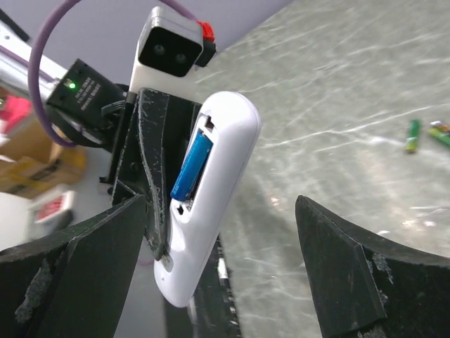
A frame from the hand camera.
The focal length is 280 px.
I need to line up with the battery at (193, 167). How far sideways (centimeters)? Answer: left 1.6
In gripper-forward terms, how far away is the battery at (193, 167) from the tips (centimeters)? Answer: 2.1
